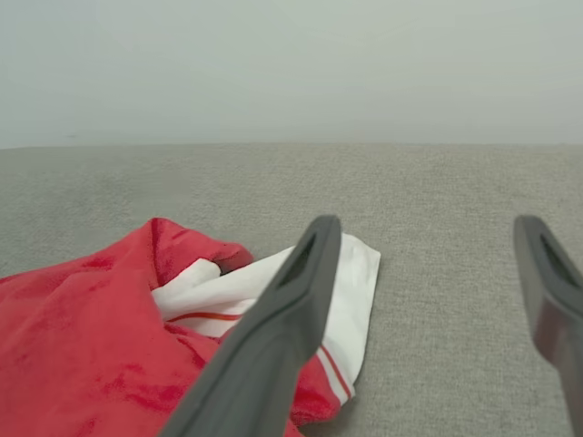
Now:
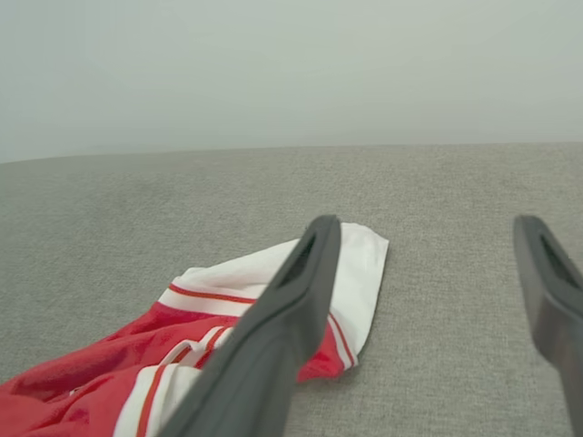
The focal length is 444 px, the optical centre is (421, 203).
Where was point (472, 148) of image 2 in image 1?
[466, 149]
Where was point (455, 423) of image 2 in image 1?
out of view
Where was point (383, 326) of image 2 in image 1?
[362, 354]
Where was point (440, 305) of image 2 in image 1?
[427, 330]
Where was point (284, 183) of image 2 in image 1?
[261, 184]
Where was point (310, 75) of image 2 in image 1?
[294, 66]
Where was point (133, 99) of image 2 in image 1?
[106, 86]
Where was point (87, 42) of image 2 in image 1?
[57, 24]
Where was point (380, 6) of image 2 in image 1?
out of view
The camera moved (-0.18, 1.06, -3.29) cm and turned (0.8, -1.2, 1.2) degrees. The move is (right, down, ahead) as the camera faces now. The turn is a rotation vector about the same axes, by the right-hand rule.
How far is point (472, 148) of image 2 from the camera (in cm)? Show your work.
In image 1: (466, 149)
Lens distortion: small
Without the rotation = (466, 149) rotated by (-0.8, 1.2, -1.2) degrees = (474, 154)
Parallax in y = 154 - 148 = 6 px, too small to triangulate
Depth by eye ~ 48.1 cm
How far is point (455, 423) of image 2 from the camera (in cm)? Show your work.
In image 1: out of view, so can't triangulate
Depth by eye ~ 22.5 cm
